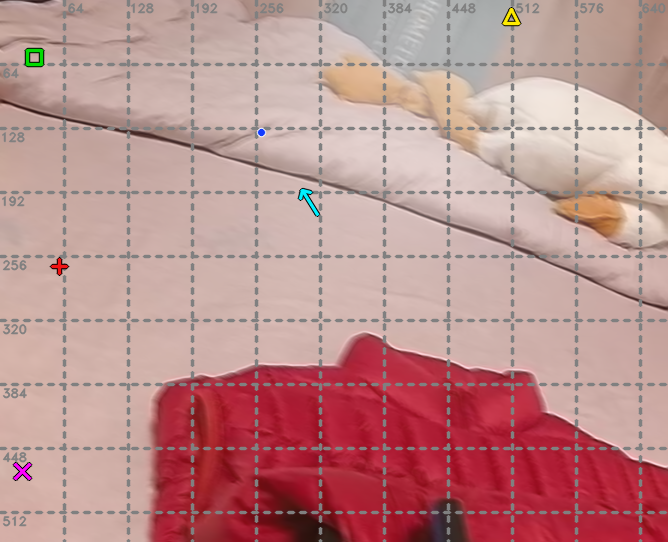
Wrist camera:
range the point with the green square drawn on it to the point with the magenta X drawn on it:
66.9 centimeters
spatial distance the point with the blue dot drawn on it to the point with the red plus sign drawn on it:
38.9 centimeters
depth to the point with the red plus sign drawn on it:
48.8 centimeters
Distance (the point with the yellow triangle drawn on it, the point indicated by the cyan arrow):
93.4 centimeters
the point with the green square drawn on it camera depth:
72.9 centimeters
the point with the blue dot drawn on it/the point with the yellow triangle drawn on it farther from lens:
the point with the yellow triangle drawn on it
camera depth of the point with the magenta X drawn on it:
30.9 centimeters
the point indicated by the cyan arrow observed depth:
78.2 centimeters
